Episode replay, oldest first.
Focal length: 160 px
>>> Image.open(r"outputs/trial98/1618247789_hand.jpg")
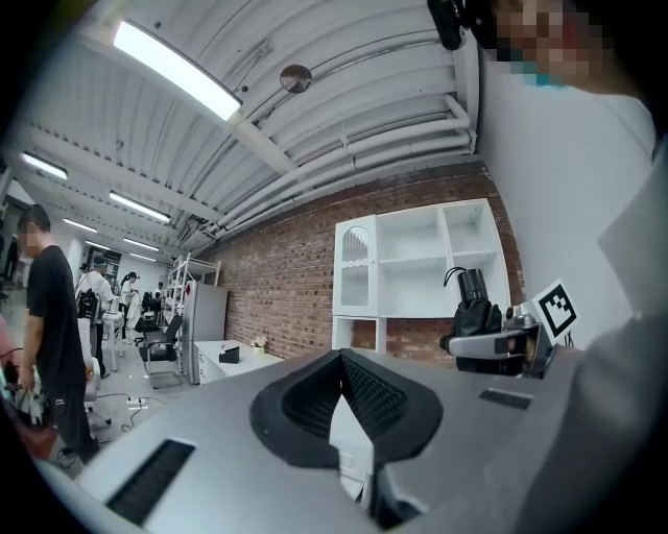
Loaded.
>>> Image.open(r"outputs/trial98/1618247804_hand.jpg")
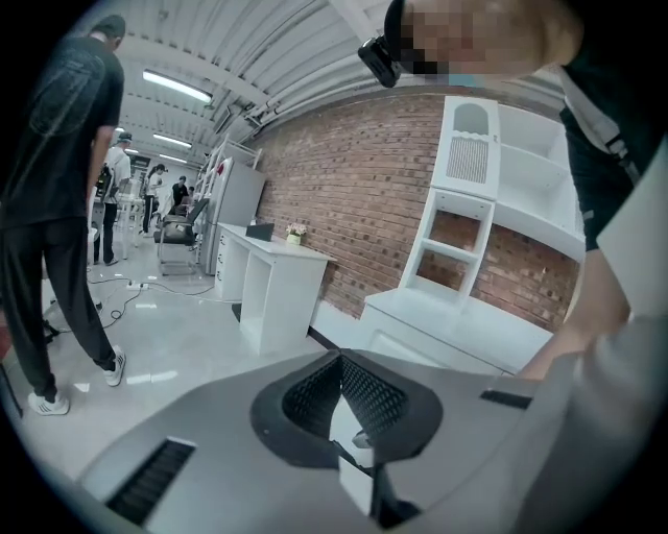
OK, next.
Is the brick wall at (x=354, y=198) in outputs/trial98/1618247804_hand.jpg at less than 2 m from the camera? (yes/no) Yes.
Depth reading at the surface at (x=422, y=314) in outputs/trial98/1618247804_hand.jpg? ~0.42 m.
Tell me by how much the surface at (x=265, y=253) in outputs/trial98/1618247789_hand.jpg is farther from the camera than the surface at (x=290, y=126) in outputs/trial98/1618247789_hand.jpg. ~0.79 m.
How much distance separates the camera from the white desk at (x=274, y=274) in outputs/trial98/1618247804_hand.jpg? ~0.84 m.
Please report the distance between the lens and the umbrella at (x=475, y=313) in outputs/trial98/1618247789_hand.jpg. ~0.17 m.
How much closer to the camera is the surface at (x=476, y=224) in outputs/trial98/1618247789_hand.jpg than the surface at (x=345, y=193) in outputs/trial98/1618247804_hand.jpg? 0.41 m.
